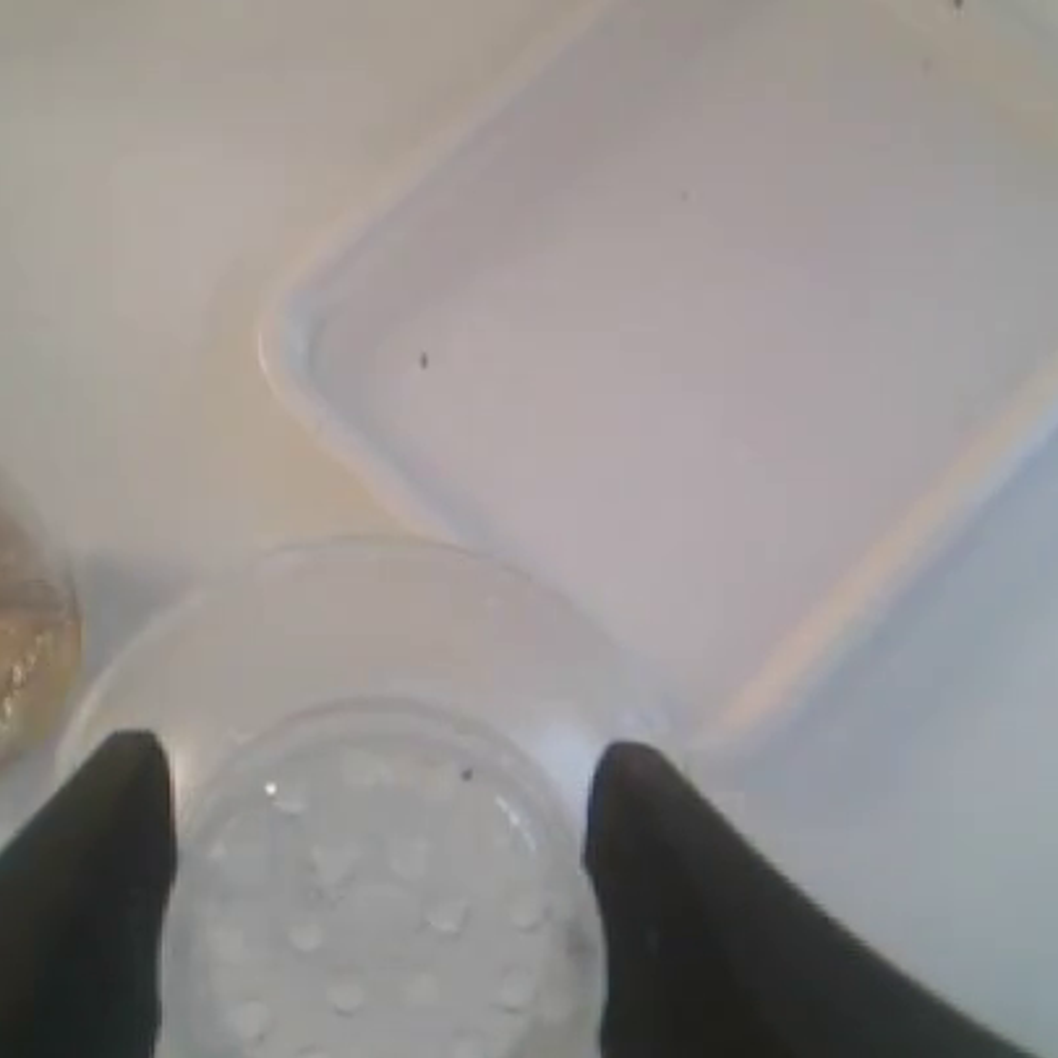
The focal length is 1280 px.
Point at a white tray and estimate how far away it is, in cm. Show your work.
Location: (766, 270)
Endpoints: (511, 84), (971, 511)
Size in pixels = √((971 − 511)² + (511 − 84)²) = 628 px
Physical size ≈ 17.7 cm
Distance from the camera = focal length × physical size ÷ size in pixels = 1280 × 17.7 ÷ 628 = 36.1 cm
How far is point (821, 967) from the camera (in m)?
0.081
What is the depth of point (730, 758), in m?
0.335
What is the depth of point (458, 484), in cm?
35.4
